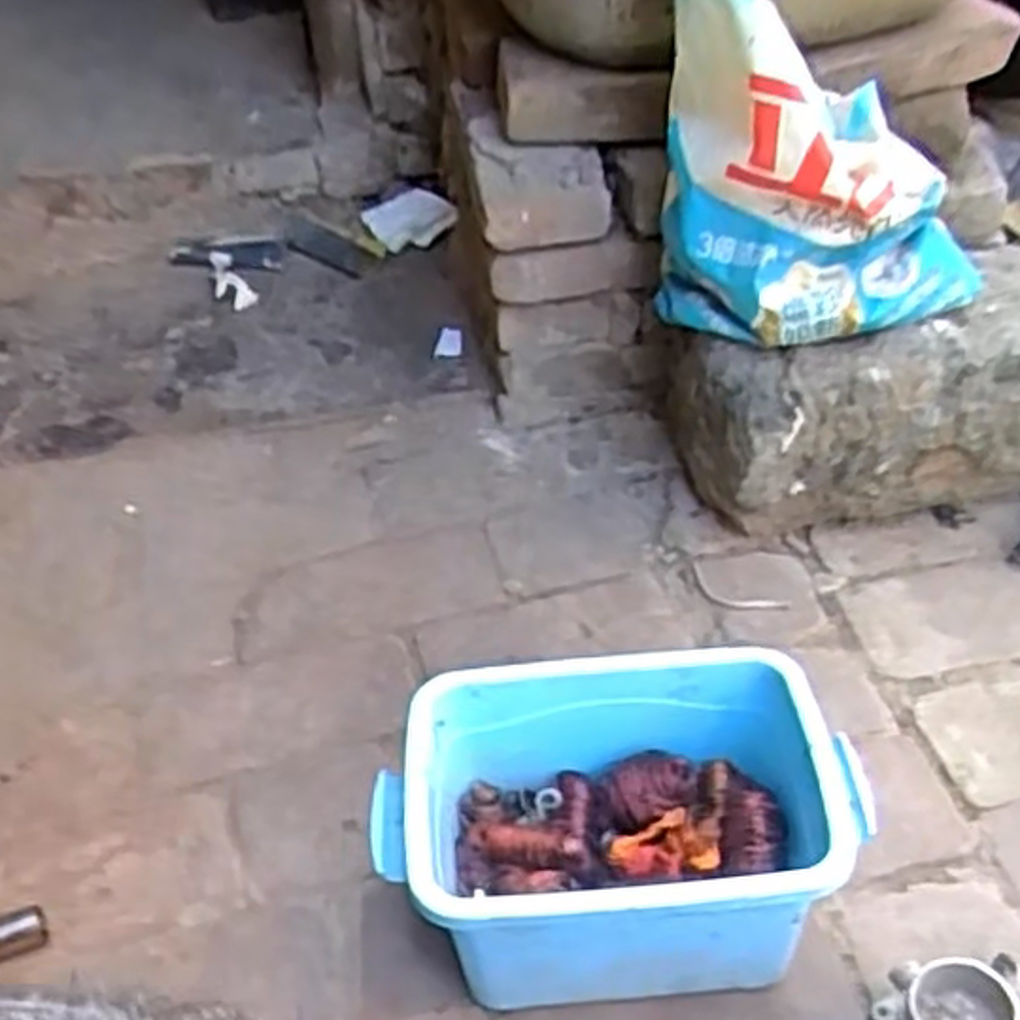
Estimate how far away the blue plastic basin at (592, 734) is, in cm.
75.2
